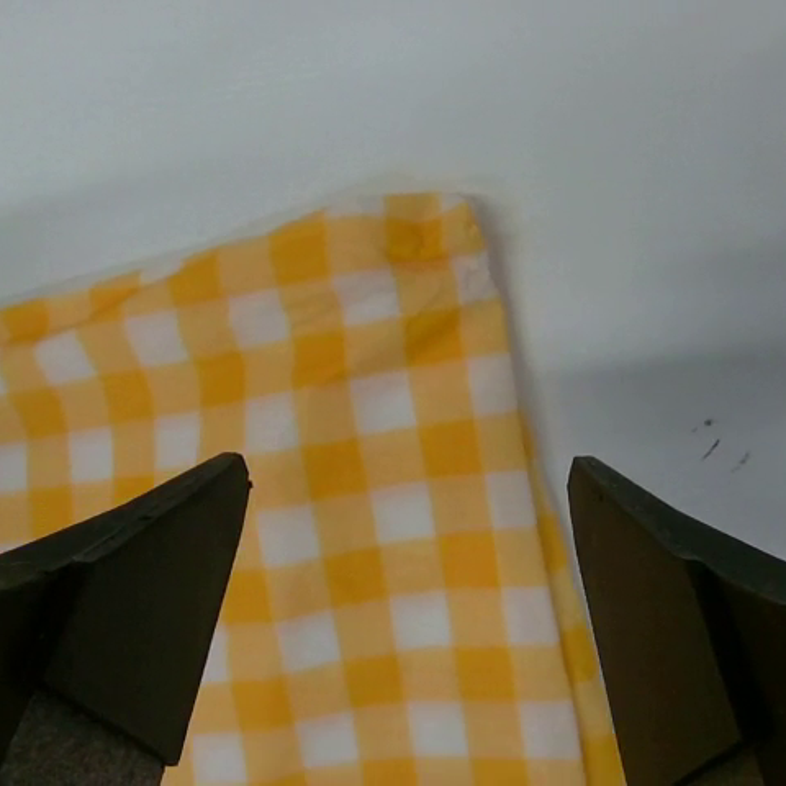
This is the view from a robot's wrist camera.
Operator: The cloth near (403,639) closer than 430 mm to the fingertips?
A: No B: Yes
Robot: B
